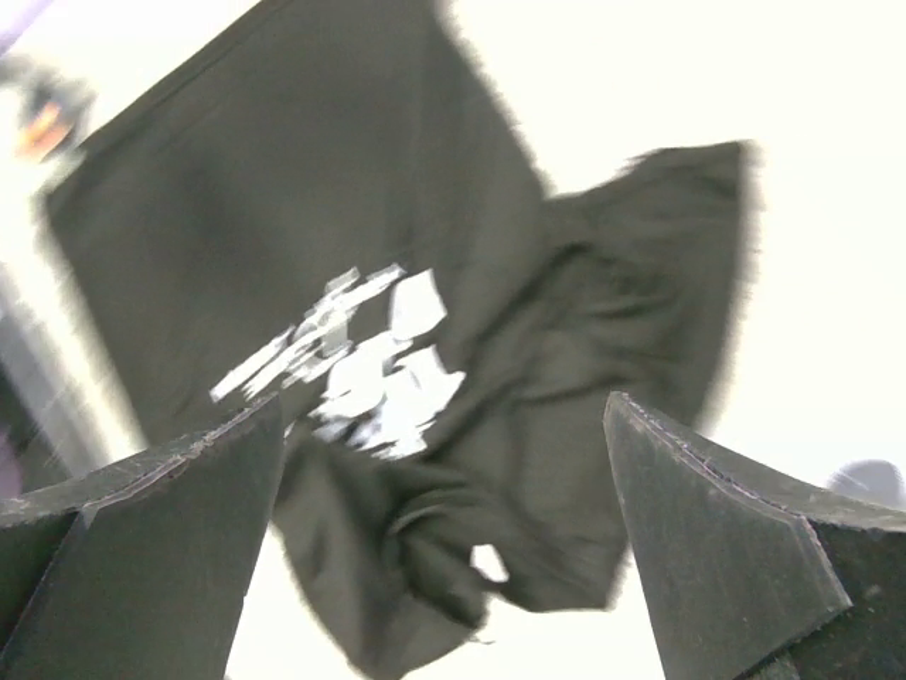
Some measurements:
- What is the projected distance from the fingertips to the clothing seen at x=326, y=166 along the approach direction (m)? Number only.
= 0.333
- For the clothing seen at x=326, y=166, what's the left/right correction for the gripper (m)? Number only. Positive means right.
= -0.115
